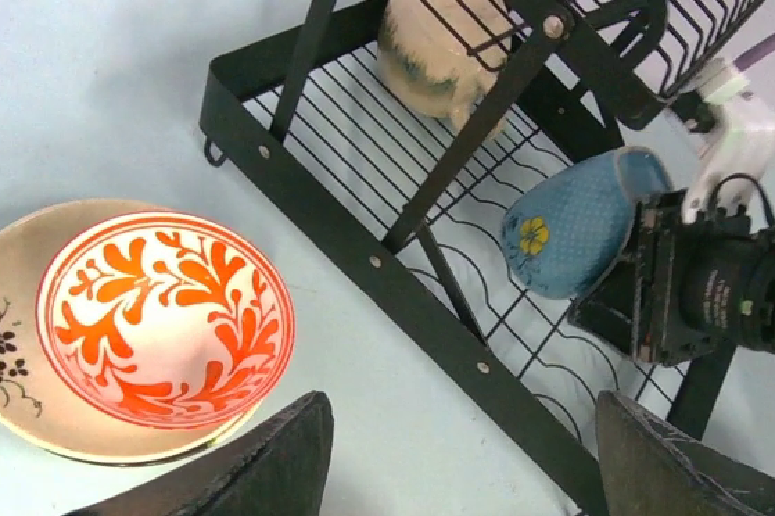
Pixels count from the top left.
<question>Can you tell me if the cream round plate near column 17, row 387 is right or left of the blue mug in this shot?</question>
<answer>left</answer>
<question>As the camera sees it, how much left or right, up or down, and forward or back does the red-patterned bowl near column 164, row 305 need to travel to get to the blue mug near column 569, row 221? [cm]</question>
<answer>right 23.2 / up 5.5 / forward 4.5</answer>
